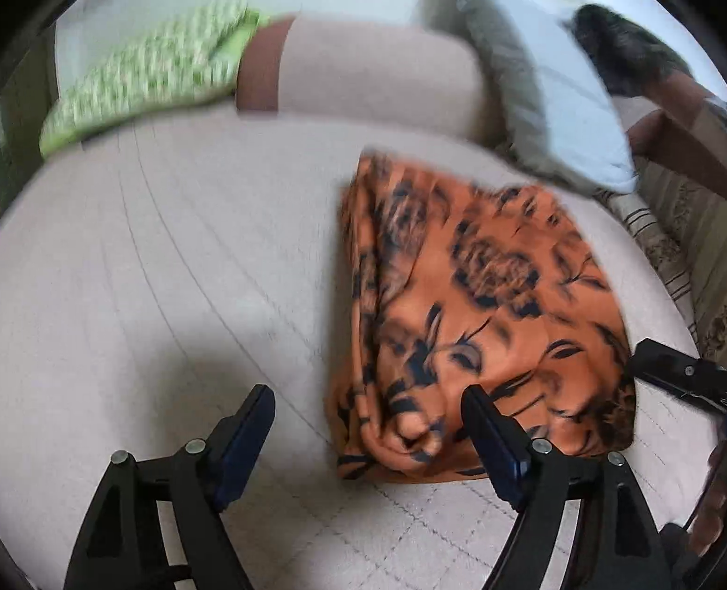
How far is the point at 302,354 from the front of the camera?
0.516 ft

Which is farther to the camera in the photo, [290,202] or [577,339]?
[290,202]

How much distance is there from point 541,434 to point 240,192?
0.922 feet

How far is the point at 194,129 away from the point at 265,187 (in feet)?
0.709

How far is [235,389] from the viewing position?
0.134m

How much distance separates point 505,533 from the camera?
0.104 m

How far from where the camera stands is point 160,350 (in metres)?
0.132

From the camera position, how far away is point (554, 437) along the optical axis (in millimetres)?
105

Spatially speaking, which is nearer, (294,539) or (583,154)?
(294,539)

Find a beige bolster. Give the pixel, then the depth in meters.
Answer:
(376, 70), 0.412 meters

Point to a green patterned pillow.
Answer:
[148, 80]

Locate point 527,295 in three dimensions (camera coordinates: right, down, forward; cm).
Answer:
(10.3, -0.1, 16.1)

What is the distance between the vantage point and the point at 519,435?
0.237 feet

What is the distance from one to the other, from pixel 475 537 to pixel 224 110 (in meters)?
0.615

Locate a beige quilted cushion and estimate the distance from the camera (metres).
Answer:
(157, 271), 0.157 metres

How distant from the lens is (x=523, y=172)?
0.436 metres

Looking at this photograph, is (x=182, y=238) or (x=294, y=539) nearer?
(x=294, y=539)

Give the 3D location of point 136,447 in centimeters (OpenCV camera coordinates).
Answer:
(-11.5, 7.5, 9.5)

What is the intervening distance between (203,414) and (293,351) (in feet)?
0.204

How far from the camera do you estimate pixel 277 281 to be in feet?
0.597
